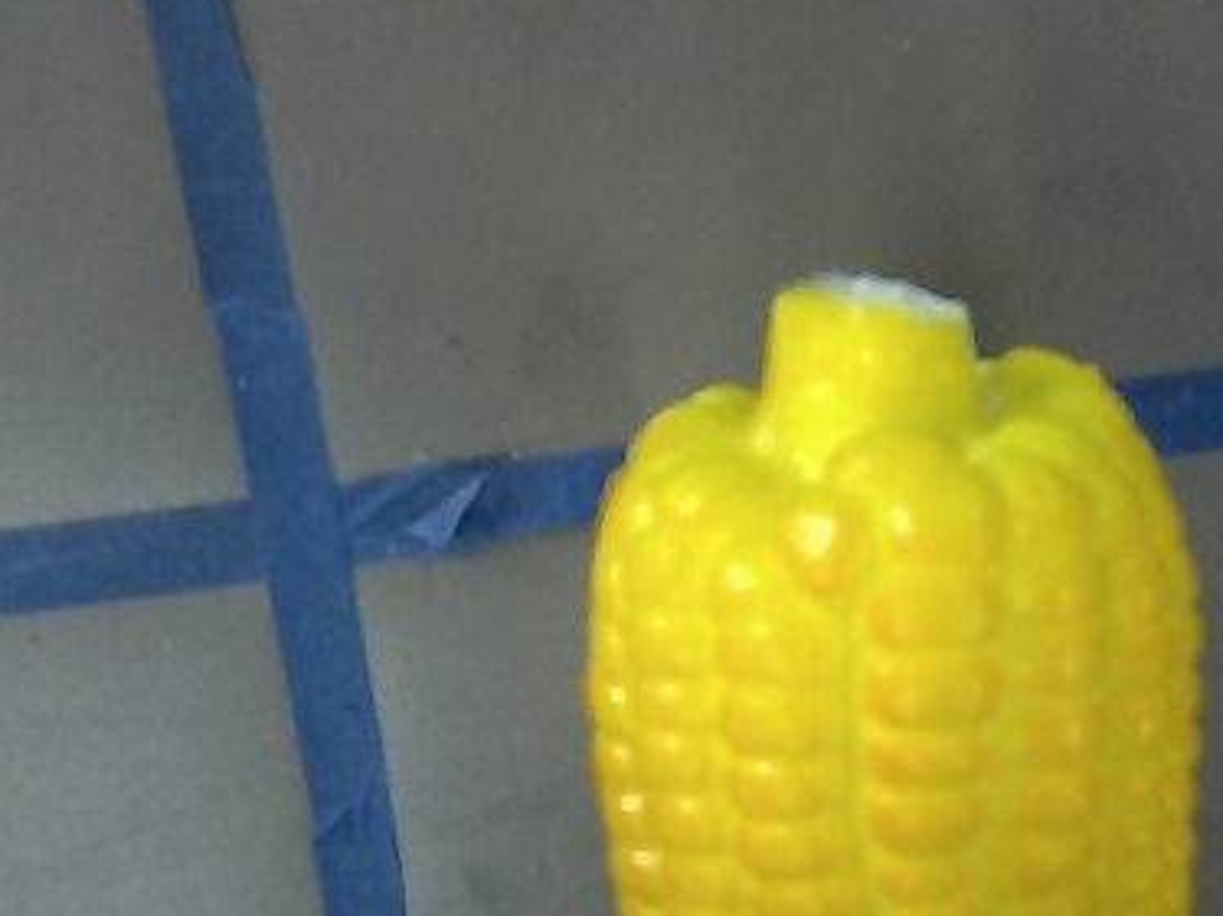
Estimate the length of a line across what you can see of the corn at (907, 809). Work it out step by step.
Physical size ≈ 4.3 cm
Opposite edges: (603, 809), (1188, 809)
Apparent size = 1188 - 603 = 585 px
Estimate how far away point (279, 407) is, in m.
0.18
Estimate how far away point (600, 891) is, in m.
0.19
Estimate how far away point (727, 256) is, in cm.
17.6
